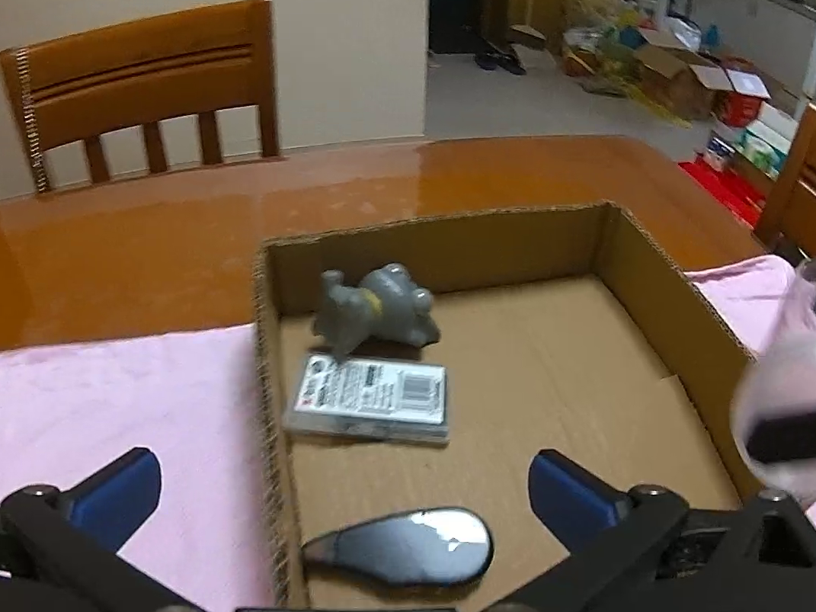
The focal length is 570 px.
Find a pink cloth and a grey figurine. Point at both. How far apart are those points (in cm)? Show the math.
Pink cloth: pixel (40, 414), depth ~ 33.2 cm
Grey figurine: pixel (387, 307), depth ~ 32.9 cm
Offset across the image ~ 23.5 cm
Depth offset = 33.2 - 32.9 = 0.3 cm
Distance = sqrt(offset across the image**2 + depth offset**2) = sqrt(23.5**2 + 0.3**2) = 23.5 cm
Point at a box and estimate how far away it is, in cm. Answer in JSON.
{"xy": [577, 341], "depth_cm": 35.3}
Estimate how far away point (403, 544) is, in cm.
24.2
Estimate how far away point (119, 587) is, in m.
0.07
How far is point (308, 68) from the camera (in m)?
1.93
